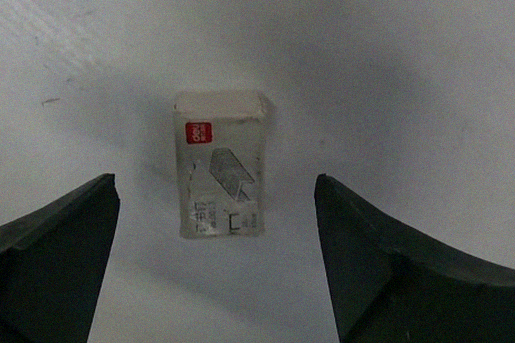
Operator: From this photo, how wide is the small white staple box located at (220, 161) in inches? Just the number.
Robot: 1.2
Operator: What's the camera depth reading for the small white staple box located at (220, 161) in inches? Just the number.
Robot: 5.9
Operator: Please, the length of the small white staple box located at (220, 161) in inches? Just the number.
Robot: 2.1
